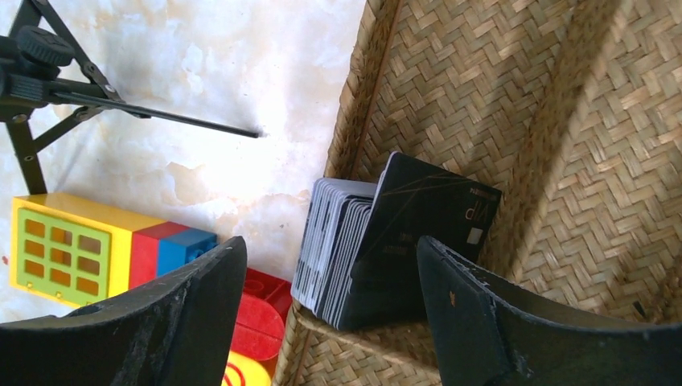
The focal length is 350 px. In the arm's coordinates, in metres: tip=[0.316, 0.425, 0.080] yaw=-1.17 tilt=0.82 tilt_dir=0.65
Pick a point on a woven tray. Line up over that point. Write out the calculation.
Woven tray: at (519, 90)
Going straight down, the gripper lands at: (332, 243)
Gap right in the picture ≈ 0.084 m
Gap up in the picture ≈ 0.073 m
Picture right, in the arm's axes = (cos(yaw), sin(yaw)) = (cos(-1.17), sin(-1.17)) = (0.390, -0.921)
Picture up, in the arm's axes = (-sin(yaw), cos(yaw)) = (0.921, 0.390)
Move = gap right × picture right + gap up × picture up = 0.084 × (0.390, -0.921) + 0.073 × (0.921, 0.390) = (0.100, -0.049) m
New position = tip + move = (0.316, 0.425) + (0.100, -0.049) = (0.416, 0.376) m
Length of the move = √(0.100² + (-0.049)²) = 0.111 m
Already lined up (within 0.02 m)? 0.111 ≥ 0.02, so no
